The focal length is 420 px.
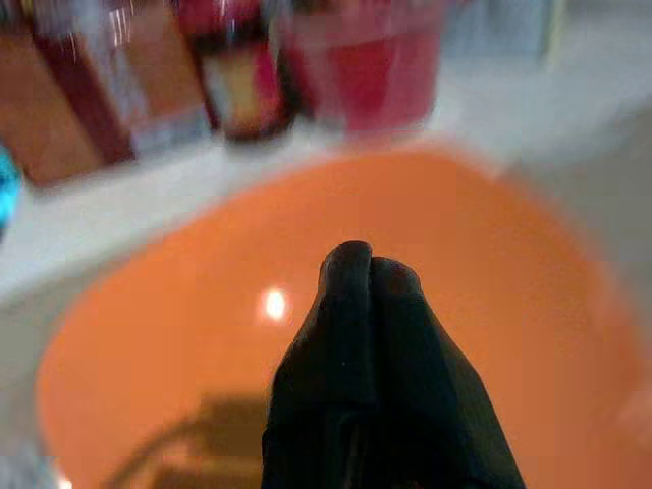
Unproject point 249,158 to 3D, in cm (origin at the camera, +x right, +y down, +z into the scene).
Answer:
(-7.3, -7.5, 35.4)

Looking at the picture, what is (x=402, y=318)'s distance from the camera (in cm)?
6.8

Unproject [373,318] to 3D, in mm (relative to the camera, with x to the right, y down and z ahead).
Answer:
(7, 13, 71)

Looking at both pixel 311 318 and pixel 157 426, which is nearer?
pixel 311 318

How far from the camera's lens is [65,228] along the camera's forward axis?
32.4 cm

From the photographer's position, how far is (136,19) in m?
0.303

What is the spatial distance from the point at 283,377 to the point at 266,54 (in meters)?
0.295

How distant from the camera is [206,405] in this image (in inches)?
6.86

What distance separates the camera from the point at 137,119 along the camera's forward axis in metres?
0.337

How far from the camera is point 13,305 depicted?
10.06 inches

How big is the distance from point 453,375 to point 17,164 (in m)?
0.397

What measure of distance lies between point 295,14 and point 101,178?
0.219 metres

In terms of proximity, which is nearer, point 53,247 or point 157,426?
point 157,426

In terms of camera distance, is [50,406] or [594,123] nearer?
[50,406]

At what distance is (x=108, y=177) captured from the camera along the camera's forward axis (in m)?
0.364

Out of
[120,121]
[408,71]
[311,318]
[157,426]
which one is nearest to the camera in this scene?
[311,318]

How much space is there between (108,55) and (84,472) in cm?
28.3

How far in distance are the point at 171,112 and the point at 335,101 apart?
0.144 metres

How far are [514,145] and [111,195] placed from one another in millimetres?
329

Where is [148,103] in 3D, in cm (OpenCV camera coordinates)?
(-15.1, -11.6, 33.3)

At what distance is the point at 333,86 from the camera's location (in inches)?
11.45

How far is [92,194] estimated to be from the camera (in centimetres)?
36.3

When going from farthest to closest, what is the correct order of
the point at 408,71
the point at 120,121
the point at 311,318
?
the point at 120,121, the point at 408,71, the point at 311,318
